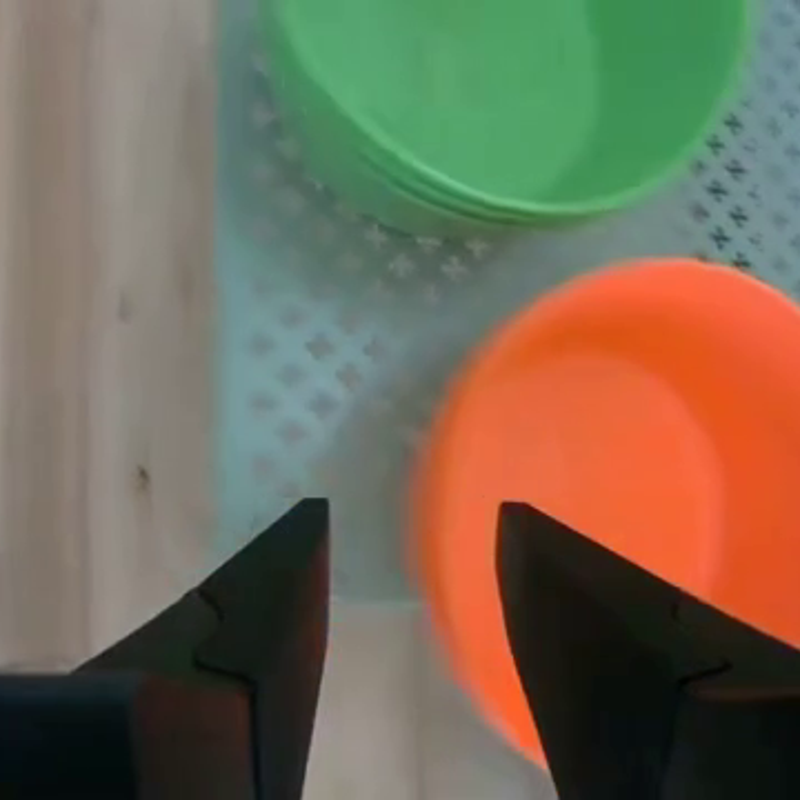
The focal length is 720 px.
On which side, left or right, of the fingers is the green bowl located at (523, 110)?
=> right
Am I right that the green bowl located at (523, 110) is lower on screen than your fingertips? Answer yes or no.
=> No
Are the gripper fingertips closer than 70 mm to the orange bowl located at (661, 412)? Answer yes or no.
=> No
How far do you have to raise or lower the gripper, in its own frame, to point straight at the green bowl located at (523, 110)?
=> 63 mm up
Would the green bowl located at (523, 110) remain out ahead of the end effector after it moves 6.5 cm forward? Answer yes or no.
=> Yes
